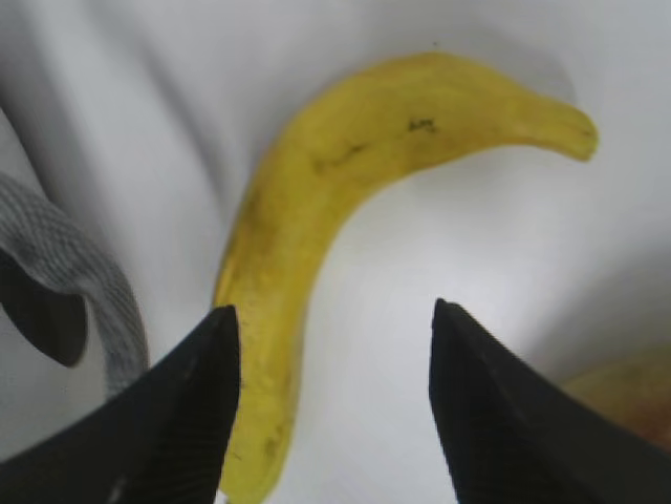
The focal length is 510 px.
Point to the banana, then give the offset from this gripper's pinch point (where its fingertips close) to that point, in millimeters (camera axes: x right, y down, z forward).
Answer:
(346, 210), offset (4, -33, 41)

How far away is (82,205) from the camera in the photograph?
0.223 m

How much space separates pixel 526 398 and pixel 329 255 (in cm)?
12.4

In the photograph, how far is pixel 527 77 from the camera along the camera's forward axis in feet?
0.547

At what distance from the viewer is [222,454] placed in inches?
4.21

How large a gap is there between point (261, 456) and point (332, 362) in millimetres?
43

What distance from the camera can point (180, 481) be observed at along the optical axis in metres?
0.079

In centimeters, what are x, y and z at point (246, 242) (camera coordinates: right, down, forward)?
(-3.0, 0.3, 17.1)

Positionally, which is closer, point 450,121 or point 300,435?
point 450,121

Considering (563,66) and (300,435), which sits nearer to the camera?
(563,66)

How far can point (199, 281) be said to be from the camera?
0.216 meters

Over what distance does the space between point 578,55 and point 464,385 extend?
118mm

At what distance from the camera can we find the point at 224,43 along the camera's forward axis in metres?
0.191

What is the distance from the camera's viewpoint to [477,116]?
0.477ft

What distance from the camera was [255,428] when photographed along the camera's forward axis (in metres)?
0.187

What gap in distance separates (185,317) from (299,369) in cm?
5.4

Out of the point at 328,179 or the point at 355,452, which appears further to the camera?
the point at 355,452

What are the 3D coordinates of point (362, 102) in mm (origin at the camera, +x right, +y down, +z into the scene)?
(7, -39, 153)
